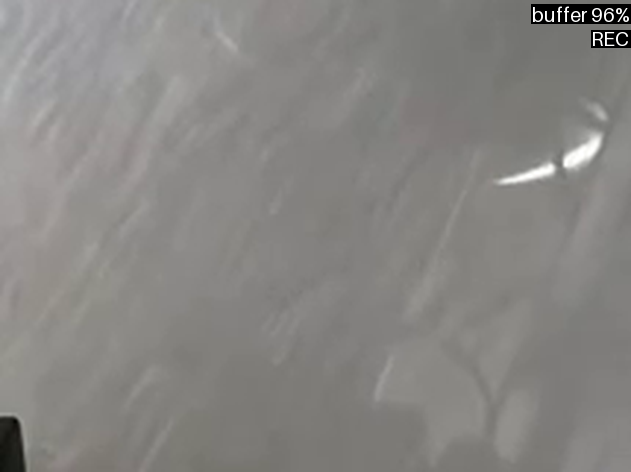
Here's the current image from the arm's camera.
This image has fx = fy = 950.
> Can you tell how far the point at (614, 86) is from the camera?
Approximately 10.9 inches
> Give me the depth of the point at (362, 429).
Approximately 10.2 inches
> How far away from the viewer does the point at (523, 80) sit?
Approximately 11.0 inches
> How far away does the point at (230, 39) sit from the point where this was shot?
Approximately 11.3 inches
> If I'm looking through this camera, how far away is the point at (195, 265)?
Approximately 10.7 inches
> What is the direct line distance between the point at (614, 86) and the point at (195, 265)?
Approximately 5.1 inches
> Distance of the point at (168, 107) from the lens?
Approximately 11.1 inches
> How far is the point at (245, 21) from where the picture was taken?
Approximately 11.3 inches
